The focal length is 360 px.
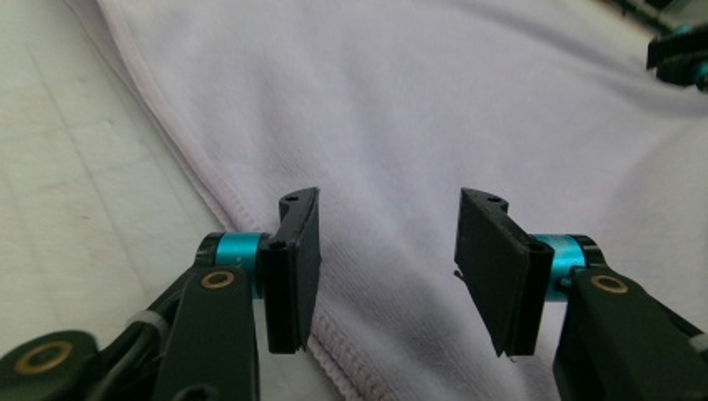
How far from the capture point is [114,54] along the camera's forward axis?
6.01 inches

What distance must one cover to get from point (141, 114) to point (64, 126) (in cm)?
2.4

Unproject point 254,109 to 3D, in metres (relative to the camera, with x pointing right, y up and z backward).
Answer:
(-0.039, 0.036, -0.143)

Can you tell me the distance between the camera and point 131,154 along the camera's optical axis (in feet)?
0.417

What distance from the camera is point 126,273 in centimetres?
10.4

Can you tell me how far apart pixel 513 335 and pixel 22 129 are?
0.160 m

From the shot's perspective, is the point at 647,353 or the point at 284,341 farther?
the point at 284,341

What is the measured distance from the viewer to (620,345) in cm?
5.3

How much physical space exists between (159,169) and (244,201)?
1.62 inches

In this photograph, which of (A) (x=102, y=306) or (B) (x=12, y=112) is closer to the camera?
(A) (x=102, y=306)

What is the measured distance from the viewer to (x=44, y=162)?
0.116 meters

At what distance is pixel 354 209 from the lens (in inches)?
4.68

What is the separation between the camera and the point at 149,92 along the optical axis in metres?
0.134

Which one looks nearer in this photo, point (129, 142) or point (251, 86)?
point (129, 142)

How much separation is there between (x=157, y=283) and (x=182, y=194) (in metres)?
0.032

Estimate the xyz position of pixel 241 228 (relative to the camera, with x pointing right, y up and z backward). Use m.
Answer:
(-0.032, -0.008, -0.102)

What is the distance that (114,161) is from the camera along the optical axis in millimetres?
124

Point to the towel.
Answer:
[418, 101]
